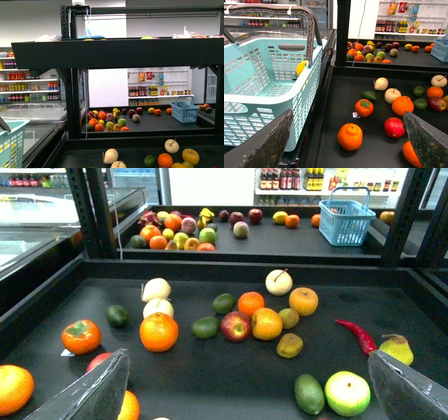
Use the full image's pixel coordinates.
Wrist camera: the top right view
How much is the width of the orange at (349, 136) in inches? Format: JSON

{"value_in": 3.6}

